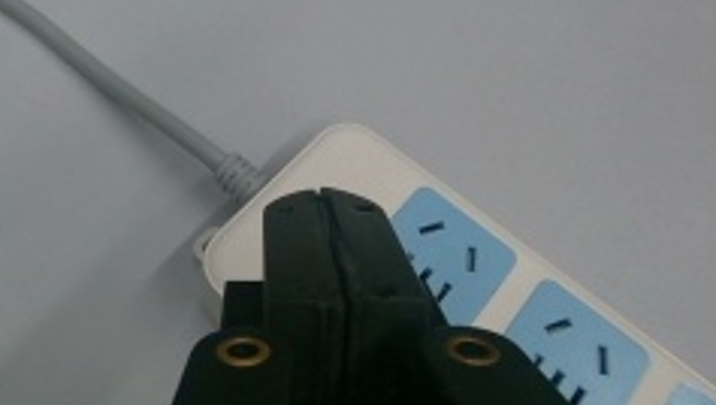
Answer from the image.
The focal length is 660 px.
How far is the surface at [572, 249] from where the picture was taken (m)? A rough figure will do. 0.23 m
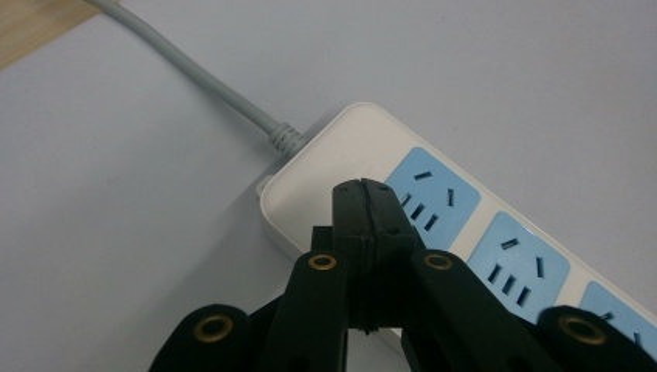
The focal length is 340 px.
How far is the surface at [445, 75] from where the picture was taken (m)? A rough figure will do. 0.20 m
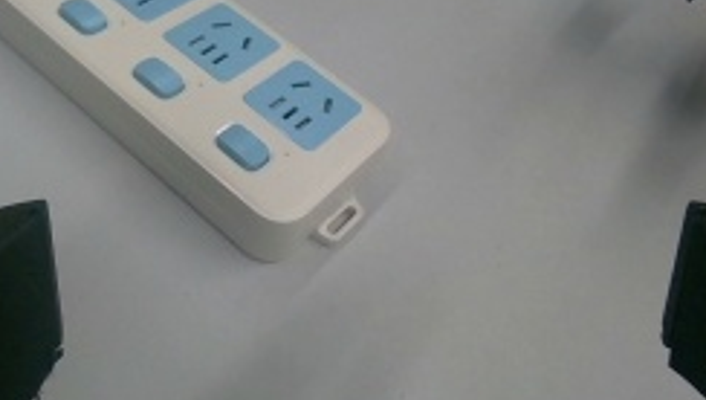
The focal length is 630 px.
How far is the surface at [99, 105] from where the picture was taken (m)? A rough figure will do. 0.23 m
